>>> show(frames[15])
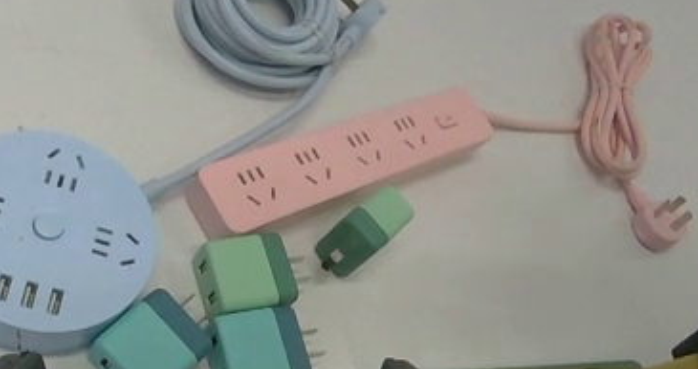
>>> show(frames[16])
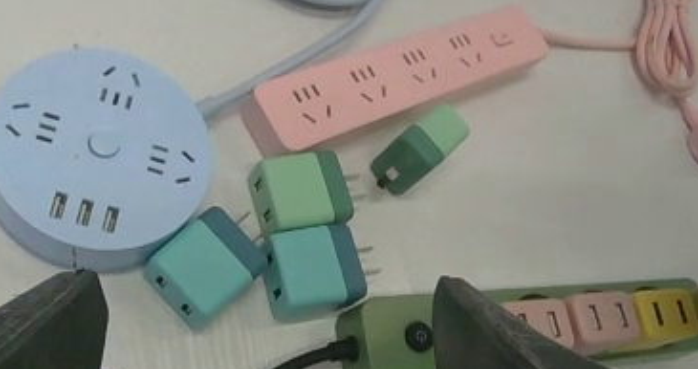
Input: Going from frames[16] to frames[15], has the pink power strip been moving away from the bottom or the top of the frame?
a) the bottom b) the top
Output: b
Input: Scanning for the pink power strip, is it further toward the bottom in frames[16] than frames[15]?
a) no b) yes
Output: a
